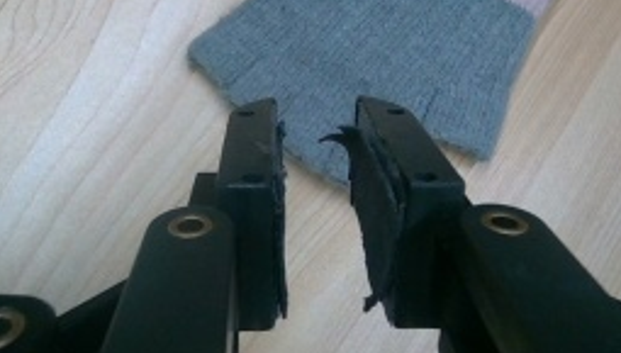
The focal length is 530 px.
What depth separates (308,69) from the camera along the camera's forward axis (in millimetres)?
199

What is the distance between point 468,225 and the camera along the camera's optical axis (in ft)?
0.248

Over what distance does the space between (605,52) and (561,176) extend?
6.3 cm

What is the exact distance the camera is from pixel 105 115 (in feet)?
0.616

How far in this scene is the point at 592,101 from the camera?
0.223 metres

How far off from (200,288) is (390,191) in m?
0.036

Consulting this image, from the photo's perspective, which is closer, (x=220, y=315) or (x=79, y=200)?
(x=220, y=315)

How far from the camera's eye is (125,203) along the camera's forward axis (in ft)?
0.594

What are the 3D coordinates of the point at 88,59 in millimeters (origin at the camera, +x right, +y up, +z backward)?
(-84, 44, -192)

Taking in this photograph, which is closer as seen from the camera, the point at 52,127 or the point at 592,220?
the point at 52,127

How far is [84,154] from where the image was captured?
0.183 m

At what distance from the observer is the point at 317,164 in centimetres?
18.9

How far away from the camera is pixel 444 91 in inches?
8.17

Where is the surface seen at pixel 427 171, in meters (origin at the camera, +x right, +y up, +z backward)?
(0.018, 0.001, -0.083)

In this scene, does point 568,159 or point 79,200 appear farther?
point 568,159

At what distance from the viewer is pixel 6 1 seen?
19.2cm

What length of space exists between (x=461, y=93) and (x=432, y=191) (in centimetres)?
13.9

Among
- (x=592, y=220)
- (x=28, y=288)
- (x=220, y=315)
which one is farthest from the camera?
(x=592, y=220)

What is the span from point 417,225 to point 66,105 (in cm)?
15.2

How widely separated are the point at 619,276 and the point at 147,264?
0.638ft

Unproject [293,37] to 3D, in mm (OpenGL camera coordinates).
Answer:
(-7, 54, -202)

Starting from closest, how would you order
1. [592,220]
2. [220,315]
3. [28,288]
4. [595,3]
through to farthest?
[220,315] < [28,288] < [592,220] < [595,3]

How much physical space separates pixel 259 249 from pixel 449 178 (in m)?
0.032
